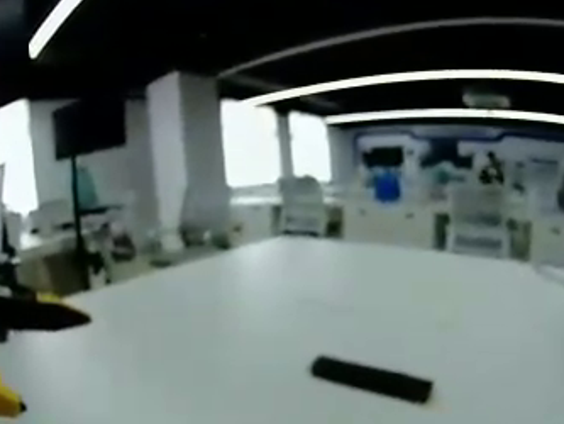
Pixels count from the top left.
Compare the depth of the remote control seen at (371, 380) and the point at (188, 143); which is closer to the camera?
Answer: The remote control seen at (371, 380)
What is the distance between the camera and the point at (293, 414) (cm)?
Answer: 32.0 cm
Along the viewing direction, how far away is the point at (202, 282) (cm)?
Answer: 80.6 cm
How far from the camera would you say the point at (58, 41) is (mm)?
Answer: 2929 mm
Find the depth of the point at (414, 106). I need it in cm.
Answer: 493.0 cm
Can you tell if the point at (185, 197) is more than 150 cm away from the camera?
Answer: Yes
